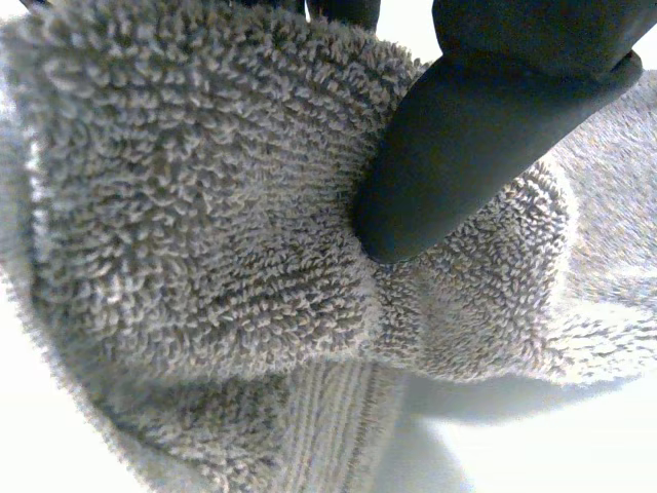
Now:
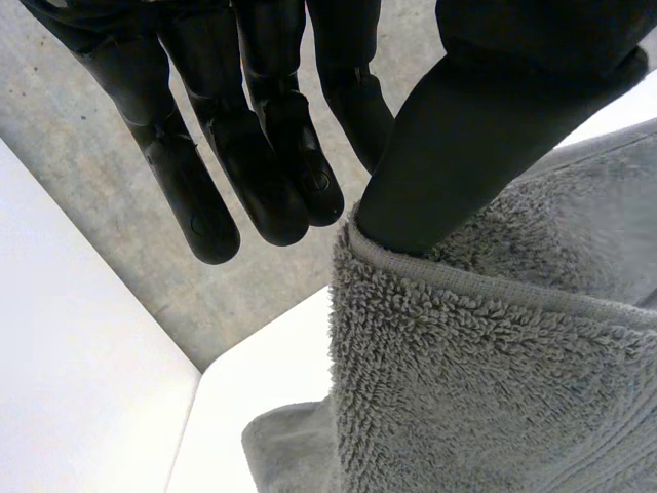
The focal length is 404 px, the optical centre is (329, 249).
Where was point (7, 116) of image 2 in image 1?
out of view
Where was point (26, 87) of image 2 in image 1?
out of view
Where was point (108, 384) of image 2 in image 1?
out of view
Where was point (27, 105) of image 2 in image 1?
out of view
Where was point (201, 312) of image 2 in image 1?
out of view
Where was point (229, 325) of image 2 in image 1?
out of view
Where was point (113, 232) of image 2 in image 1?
out of view
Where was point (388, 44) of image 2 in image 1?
out of view
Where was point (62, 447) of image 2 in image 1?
out of view
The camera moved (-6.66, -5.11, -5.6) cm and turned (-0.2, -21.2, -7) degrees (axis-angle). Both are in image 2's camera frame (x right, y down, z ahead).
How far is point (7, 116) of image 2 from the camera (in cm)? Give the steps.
Same point in image 1: out of view, so can't triangulate
Depth by eye ≈ 63.2 cm
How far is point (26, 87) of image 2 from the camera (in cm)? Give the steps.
Same point in image 1: out of view, so can't triangulate
Depth by eye ≈ 62.3 cm
